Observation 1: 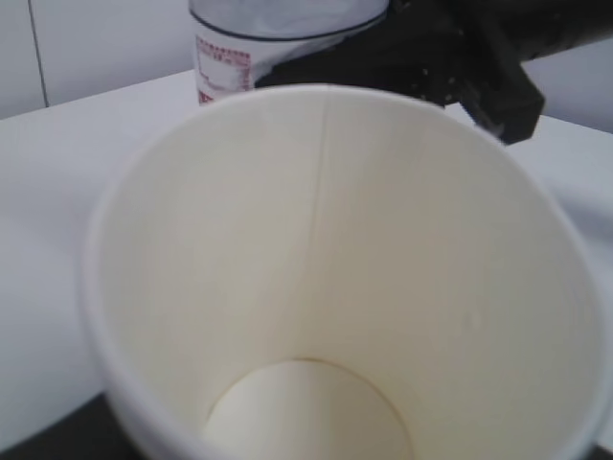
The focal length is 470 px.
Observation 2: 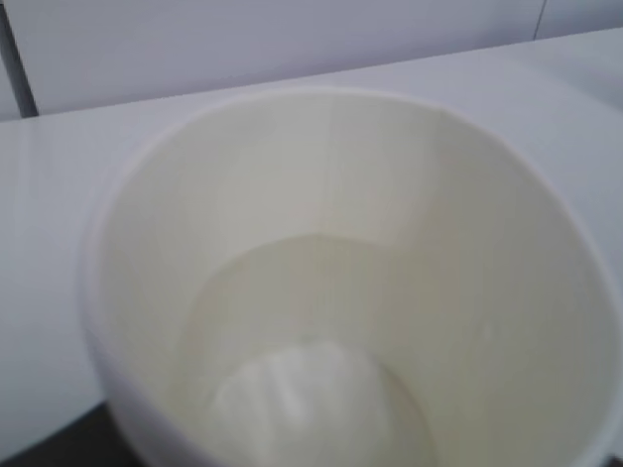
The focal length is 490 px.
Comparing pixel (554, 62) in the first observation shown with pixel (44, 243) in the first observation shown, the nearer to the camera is pixel (44, 243) in the first observation shown.
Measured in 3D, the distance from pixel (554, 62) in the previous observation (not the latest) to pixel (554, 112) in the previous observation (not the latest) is 60mm.
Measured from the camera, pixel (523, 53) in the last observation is 376mm away.
